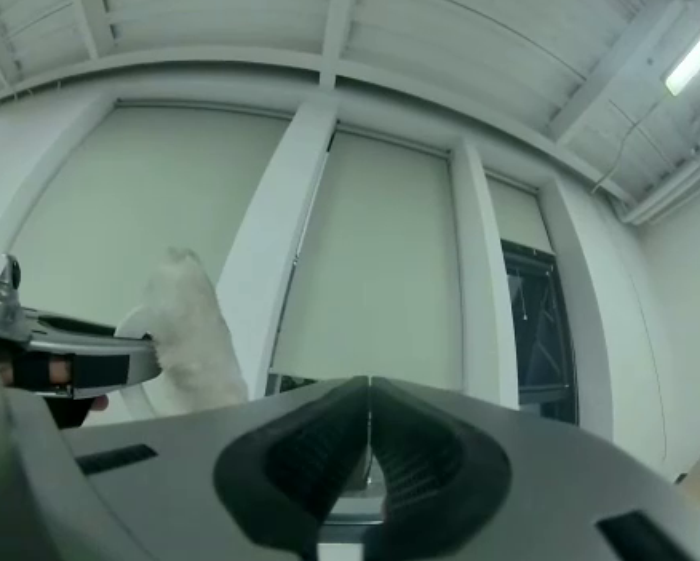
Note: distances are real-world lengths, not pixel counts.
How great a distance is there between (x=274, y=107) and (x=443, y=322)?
1.597 m

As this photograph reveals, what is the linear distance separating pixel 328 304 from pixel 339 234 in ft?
1.102

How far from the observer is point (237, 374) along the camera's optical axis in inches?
6.24

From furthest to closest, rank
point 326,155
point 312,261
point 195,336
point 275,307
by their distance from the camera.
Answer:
1. point 326,155
2. point 312,261
3. point 275,307
4. point 195,336

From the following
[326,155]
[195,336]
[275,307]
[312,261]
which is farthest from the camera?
[326,155]

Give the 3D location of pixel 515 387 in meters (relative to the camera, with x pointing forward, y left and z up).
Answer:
(0.740, -0.602, -0.413)

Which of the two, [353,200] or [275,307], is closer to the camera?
[275,307]

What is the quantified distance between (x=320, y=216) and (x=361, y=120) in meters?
0.780

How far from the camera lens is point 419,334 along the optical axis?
3.175ft

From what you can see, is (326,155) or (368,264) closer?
(368,264)

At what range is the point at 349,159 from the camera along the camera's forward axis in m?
1.284

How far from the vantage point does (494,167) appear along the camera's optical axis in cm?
145.3

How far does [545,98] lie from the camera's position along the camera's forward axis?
1099 mm

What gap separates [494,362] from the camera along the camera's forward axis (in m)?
0.788

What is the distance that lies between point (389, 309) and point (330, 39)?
58.60 inches

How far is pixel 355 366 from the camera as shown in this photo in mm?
882

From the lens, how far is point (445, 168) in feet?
4.630

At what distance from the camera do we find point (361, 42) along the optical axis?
1.076 m

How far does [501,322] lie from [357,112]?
141.1 centimetres

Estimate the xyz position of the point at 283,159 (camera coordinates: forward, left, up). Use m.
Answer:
(0.996, 0.310, 0.544)

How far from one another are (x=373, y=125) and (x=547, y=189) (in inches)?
56.83

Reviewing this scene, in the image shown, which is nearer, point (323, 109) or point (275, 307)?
point (275, 307)

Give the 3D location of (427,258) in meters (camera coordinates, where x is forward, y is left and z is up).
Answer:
(1.117, -0.375, 0.106)
